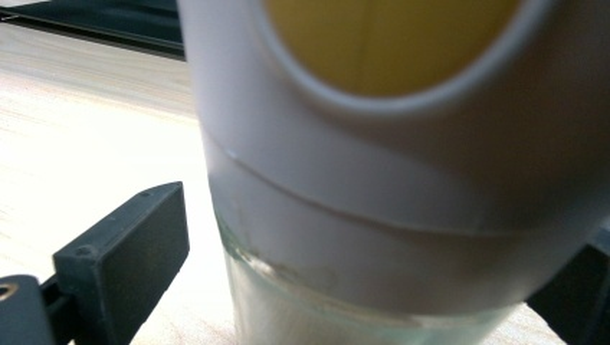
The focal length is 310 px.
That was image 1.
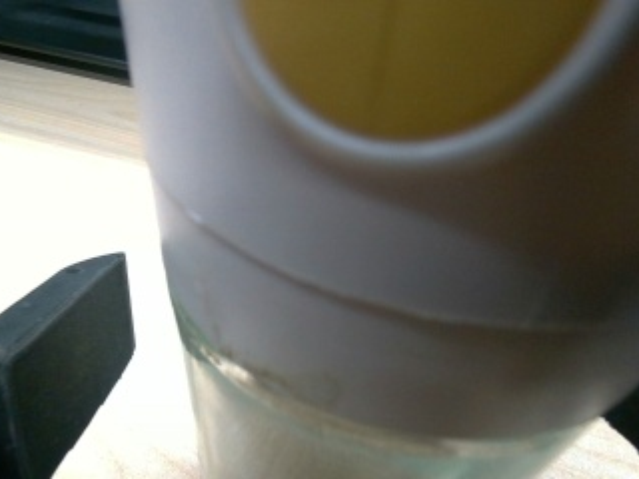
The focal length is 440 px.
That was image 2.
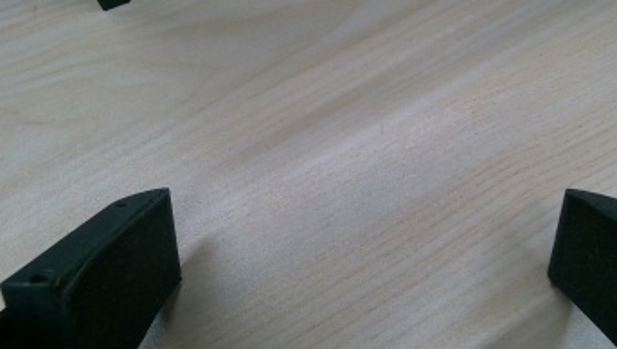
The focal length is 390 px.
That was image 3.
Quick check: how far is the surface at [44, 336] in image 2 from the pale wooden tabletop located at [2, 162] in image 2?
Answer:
about 26.8 centimetres
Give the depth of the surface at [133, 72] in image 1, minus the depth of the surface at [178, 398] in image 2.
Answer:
21.2 centimetres
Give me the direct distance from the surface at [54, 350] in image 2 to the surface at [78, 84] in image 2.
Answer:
about 40.7 centimetres
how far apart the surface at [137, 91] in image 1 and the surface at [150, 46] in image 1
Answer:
about 15.7 centimetres
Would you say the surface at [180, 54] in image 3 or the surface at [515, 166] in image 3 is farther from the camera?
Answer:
the surface at [180, 54] in image 3
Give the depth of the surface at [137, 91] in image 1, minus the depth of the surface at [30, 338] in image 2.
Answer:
26.9 centimetres
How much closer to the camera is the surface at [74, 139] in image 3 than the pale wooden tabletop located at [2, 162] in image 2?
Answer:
9.8 centimetres
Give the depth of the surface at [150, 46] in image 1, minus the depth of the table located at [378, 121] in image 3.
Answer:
28.6 centimetres
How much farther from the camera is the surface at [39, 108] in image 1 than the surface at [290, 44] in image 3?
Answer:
9.7 centimetres
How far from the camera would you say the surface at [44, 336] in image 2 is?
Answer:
about 6.1 centimetres
